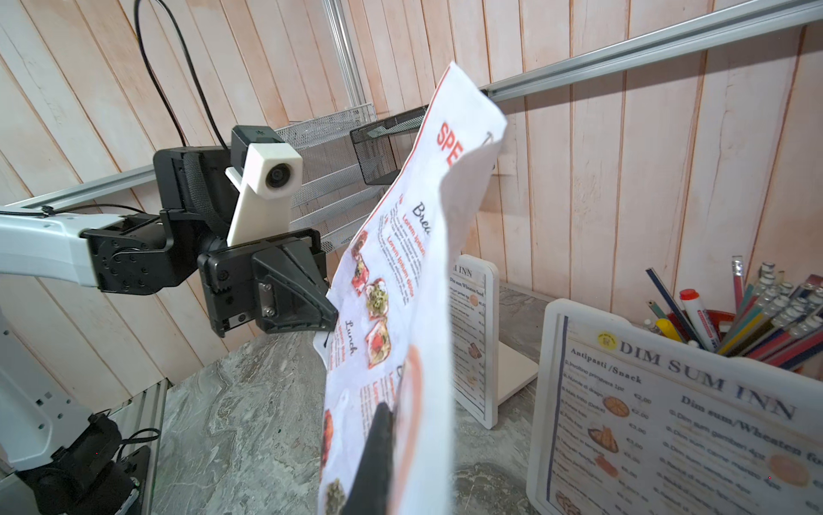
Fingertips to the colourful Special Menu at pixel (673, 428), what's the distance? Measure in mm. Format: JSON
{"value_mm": 225}
